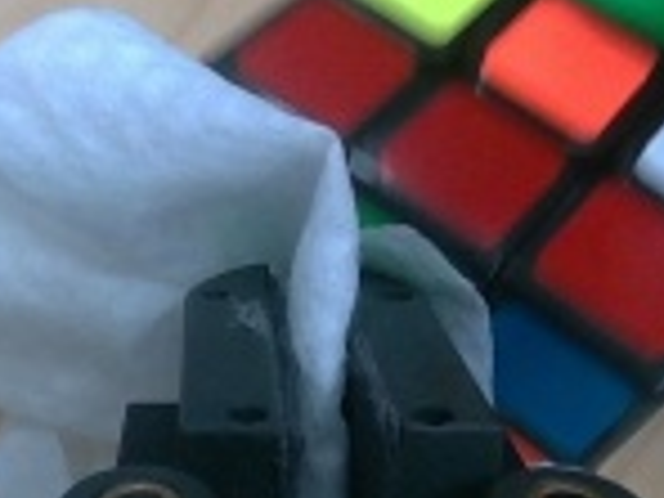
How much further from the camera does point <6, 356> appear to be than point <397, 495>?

Around 2.6 centimetres, I think.

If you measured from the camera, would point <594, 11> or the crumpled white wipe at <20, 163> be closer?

The crumpled white wipe at <20, 163> is closest.

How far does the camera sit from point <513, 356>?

Maybe 9.4 centimetres.

